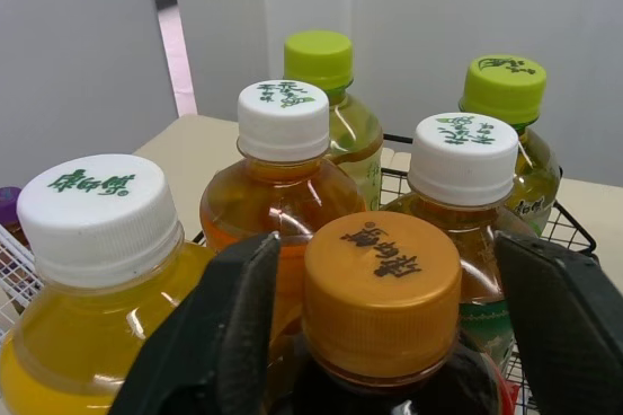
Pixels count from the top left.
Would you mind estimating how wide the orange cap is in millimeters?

28 mm

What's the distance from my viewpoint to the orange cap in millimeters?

74 mm

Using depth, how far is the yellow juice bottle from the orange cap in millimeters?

72 mm

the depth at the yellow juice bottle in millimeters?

103 mm

